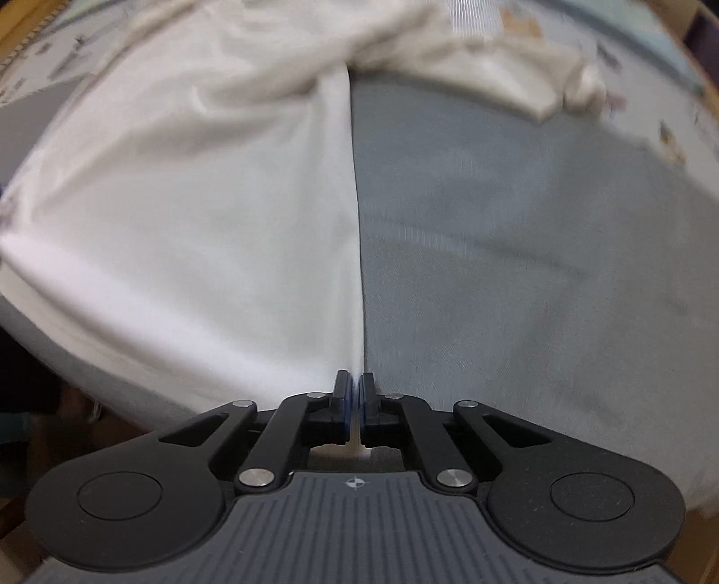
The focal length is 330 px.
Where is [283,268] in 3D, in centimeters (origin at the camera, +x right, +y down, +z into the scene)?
(-4.1, -2.1, 19.3)

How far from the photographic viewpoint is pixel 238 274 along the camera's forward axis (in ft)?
0.630

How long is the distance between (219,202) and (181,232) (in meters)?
0.032

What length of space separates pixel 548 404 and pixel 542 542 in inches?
6.41

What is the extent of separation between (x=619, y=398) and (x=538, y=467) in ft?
0.617

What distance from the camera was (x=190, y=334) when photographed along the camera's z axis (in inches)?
7.09

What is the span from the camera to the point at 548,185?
21.6cm

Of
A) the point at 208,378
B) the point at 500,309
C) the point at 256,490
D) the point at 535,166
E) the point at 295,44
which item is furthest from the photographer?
the point at 295,44

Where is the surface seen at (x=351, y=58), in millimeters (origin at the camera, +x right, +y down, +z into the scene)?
(-3, -226, 251)

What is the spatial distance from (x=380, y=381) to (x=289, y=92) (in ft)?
0.770

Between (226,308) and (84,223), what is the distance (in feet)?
0.533

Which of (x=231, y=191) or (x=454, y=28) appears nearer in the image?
(x=231, y=191)

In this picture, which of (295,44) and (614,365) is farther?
(295,44)

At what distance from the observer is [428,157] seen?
219 mm

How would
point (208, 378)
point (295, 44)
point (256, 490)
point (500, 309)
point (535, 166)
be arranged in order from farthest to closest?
point (295, 44) > point (535, 166) > point (500, 309) > point (208, 378) > point (256, 490)

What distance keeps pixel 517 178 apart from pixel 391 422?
209 millimetres

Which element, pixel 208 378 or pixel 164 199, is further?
pixel 164 199

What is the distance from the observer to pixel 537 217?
0.681 ft

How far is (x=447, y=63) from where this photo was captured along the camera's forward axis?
0.838 feet

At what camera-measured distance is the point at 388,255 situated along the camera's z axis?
0.647 ft

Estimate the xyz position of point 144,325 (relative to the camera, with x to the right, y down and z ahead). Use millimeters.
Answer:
(-129, 13, 179)

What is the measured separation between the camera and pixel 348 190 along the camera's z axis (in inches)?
8.25

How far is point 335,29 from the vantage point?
26.8 centimetres
